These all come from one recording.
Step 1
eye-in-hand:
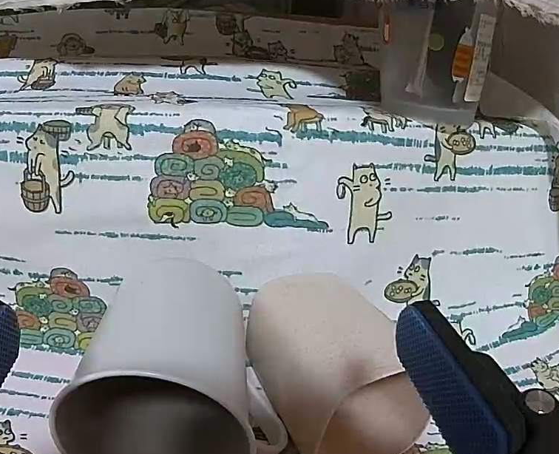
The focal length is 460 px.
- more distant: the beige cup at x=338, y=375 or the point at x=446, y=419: the beige cup at x=338, y=375
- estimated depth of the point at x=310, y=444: 190 mm
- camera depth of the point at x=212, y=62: 345 mm
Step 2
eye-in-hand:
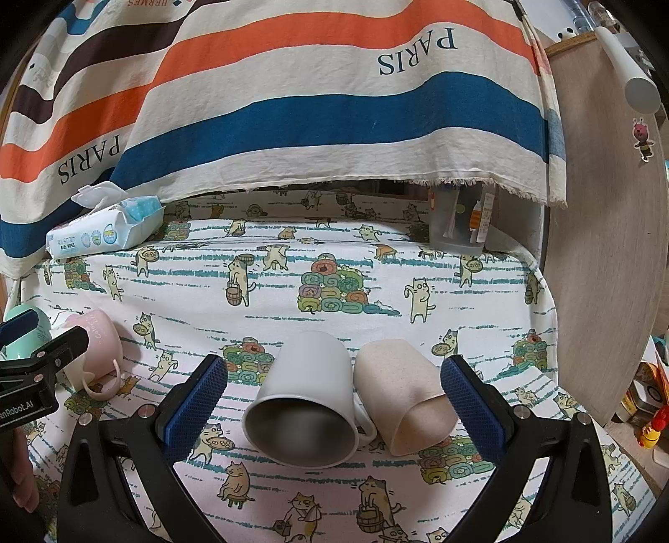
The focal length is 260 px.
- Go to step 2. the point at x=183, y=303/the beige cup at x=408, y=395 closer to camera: the beige cup at x=408, y=395
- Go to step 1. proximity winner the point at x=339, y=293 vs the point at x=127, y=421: the point at x=127, y=421
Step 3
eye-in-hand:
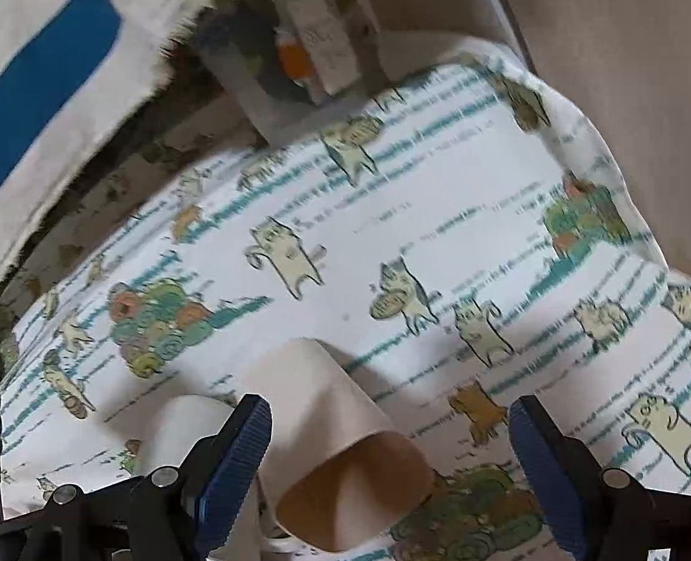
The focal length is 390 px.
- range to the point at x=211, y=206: 214 mm
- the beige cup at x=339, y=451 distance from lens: 133 mm
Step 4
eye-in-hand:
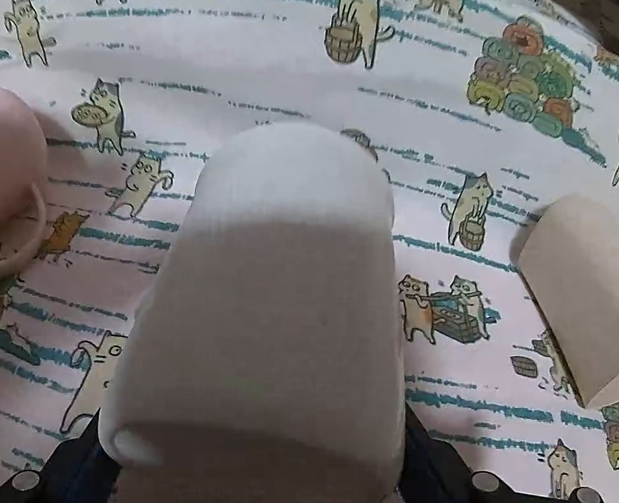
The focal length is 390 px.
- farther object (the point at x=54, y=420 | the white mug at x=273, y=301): the point at x=54, y=420
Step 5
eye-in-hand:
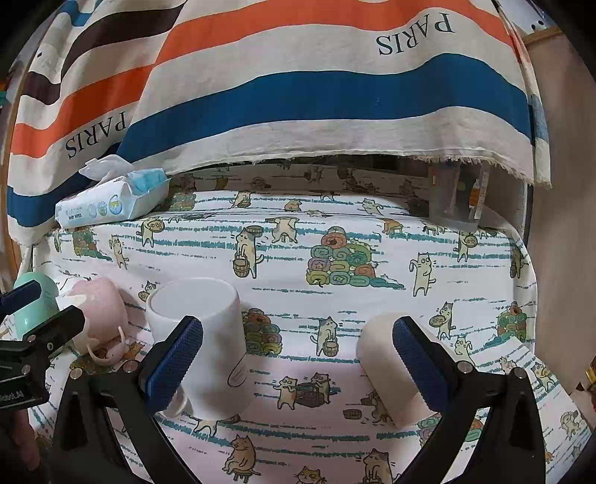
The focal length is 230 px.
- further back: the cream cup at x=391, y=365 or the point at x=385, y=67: the point at x=385, y=67
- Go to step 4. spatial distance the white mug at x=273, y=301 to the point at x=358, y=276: 25 mm
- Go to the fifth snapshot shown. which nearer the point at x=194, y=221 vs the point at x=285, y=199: the point at x=194, y=221
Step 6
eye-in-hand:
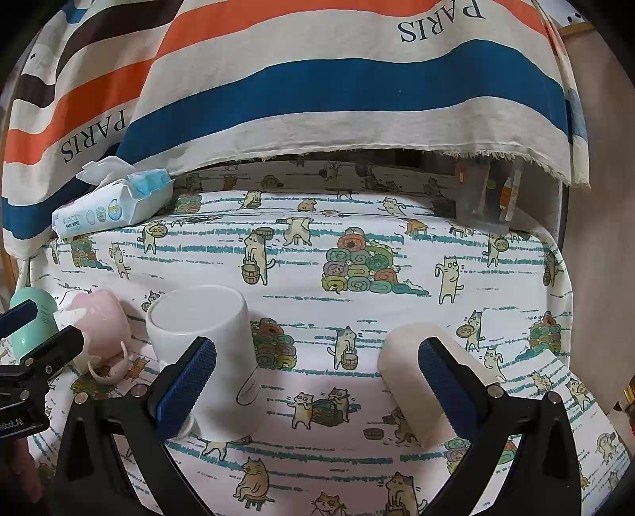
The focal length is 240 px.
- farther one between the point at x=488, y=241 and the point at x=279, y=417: the point at x=488, y=241
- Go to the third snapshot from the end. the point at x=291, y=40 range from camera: 180 mm
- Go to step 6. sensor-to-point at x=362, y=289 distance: 234 mm
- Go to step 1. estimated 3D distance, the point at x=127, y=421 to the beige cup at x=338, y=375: 111 mm
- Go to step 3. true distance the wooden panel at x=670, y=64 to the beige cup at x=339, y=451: 237 mm
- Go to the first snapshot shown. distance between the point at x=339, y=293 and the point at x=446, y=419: 164 mm
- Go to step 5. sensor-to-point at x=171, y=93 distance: 227 mm
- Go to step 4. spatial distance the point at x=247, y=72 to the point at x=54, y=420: 189 mm
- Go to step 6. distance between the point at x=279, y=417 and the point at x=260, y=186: 314 mm
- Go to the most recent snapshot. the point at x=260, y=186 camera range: 355 mm
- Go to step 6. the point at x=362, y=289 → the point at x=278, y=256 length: 87 mm
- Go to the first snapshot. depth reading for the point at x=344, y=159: 277 mm
